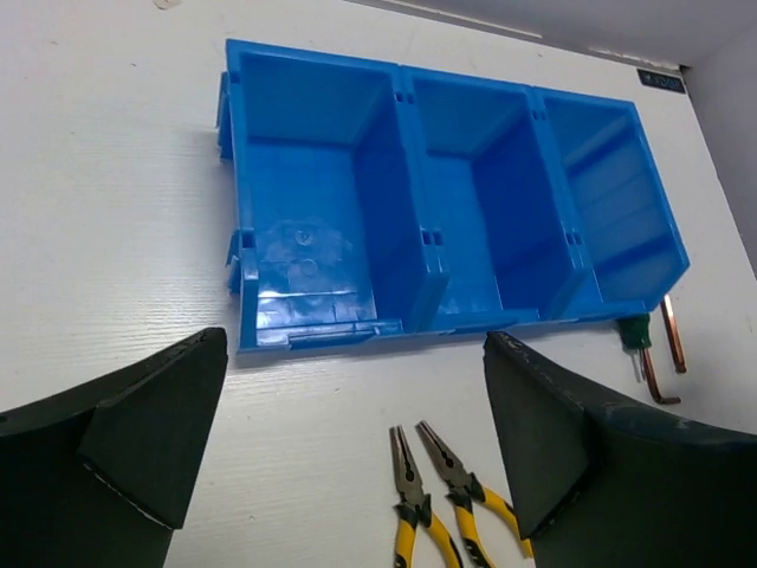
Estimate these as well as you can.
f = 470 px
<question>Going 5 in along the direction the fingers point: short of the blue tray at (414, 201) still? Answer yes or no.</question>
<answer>Yes.</answer>
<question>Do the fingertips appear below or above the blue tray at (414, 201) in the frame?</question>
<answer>Below.</answer>
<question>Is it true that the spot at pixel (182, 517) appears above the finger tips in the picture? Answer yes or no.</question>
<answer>No.</answer>
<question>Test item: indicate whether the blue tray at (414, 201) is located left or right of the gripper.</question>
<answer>Right.</answer>
